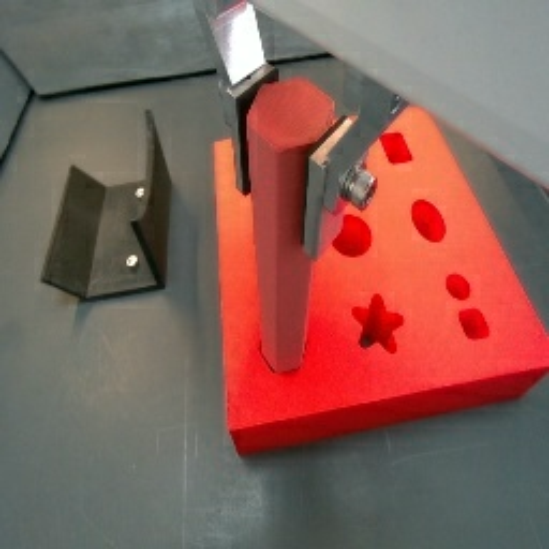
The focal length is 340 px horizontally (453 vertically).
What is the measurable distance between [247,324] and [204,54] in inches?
14.42

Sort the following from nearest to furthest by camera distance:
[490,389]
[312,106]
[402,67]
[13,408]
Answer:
[402,67] < [312,106] < [490,389] < [13,408]

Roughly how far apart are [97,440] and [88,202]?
194 millimetres

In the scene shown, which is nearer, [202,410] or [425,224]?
[202,410]

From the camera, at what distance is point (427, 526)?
22.9 centimetres

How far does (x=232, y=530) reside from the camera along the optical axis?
23.4cm

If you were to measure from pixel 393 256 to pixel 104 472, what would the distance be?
261 mm

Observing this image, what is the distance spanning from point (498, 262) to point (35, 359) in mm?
402

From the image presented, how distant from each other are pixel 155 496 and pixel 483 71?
10.62 inches

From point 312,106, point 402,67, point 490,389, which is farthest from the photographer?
point 490,389

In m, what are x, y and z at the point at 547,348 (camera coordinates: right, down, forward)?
(0.193, 0.038, 0.229)

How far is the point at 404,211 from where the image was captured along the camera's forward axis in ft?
0.958

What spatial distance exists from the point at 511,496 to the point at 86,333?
358 mm

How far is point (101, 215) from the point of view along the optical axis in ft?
1.209

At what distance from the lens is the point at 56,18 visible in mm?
455

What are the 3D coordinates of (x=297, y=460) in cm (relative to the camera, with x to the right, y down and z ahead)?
(2.2, 10.6, 25.2)

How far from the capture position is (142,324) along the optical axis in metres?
0.312

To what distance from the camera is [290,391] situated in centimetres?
22.6

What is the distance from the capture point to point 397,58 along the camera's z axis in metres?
0.071

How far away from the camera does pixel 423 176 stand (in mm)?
309

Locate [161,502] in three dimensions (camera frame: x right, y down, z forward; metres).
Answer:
(-0.078, 0.126, 0.244)

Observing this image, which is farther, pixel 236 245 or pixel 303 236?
pixel 236 245
